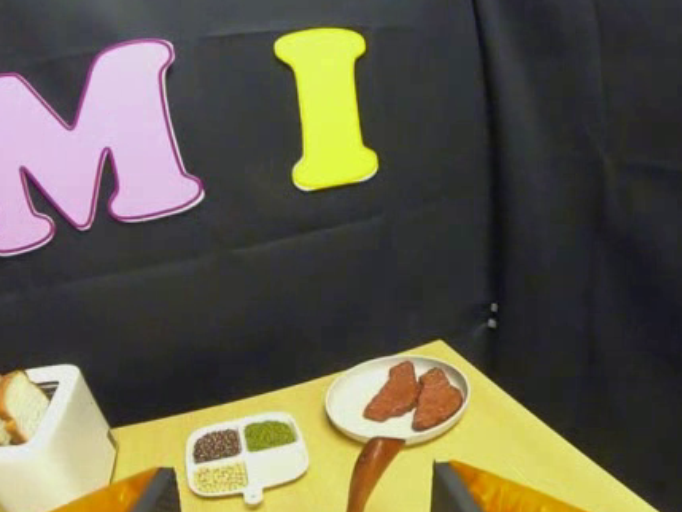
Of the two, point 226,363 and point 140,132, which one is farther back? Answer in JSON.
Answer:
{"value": "point 226,363"}
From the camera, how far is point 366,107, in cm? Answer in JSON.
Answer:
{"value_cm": 85.5}
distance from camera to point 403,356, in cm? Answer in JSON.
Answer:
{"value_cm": 74.1}
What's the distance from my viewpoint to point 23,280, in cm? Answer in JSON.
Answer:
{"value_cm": 68.4}
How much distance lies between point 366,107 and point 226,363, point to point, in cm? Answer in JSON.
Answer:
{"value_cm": 55.9}
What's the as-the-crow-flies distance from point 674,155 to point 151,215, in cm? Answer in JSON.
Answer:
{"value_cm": 84.8}
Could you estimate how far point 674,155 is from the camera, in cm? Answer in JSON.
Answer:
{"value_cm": 69.0}
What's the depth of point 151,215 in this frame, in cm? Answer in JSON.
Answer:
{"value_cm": 74.5}
